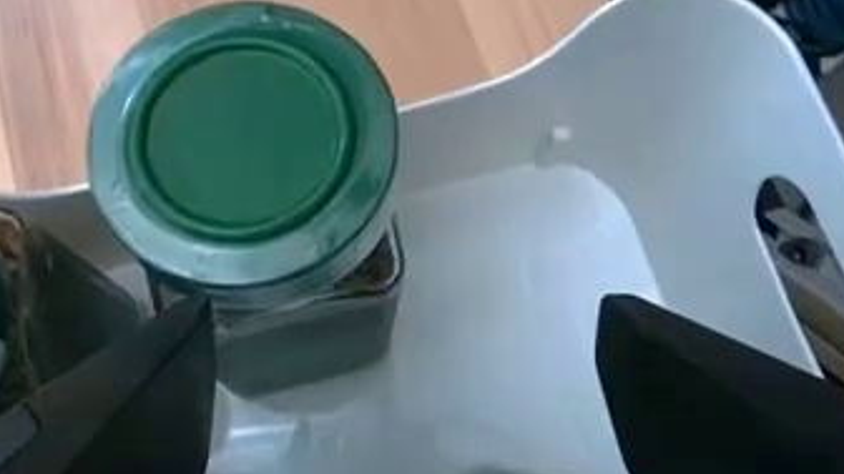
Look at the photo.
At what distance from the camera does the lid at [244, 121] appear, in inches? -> 4.6 inches
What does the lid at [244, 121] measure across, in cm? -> 4.4 centimetres
